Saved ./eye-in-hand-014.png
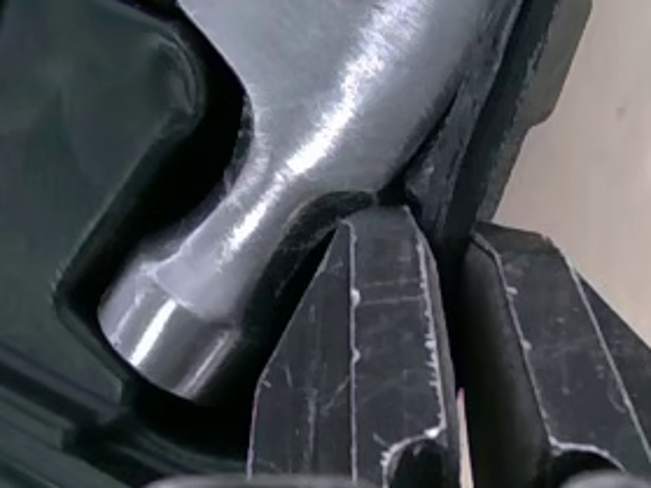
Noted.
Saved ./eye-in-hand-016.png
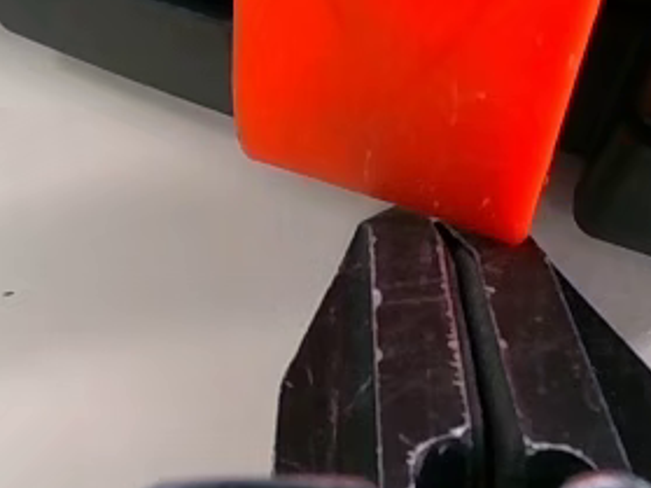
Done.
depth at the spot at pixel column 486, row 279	7.6cm
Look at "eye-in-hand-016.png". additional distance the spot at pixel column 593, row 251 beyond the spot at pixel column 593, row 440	3.9cm
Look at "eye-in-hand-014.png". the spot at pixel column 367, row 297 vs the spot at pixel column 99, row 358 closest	the spot at pixel column 367, row 297
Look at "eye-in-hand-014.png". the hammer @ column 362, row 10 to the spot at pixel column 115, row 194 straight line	3.7cm
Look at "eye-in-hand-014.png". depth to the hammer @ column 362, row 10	10.2cm
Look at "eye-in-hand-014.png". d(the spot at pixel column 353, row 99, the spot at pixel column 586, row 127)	3.6cm
